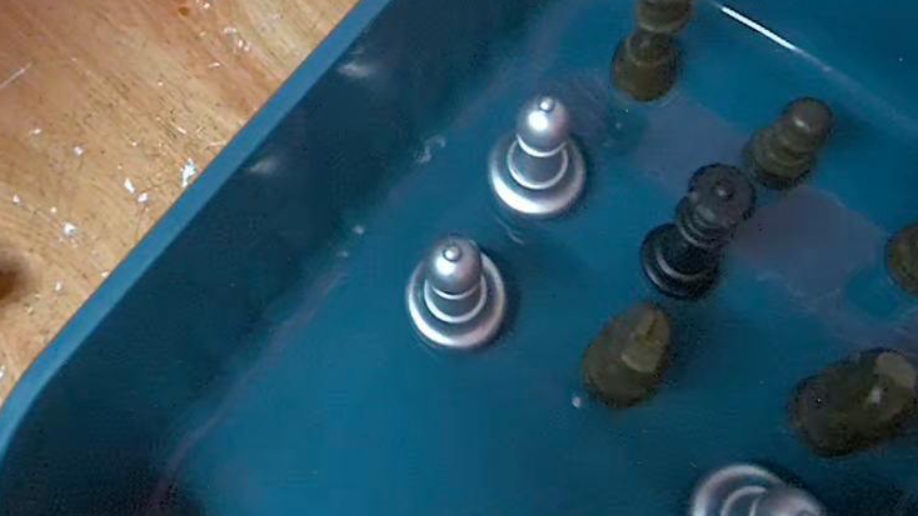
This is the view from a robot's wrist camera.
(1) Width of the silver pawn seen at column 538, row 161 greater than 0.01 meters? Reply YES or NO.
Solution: YES
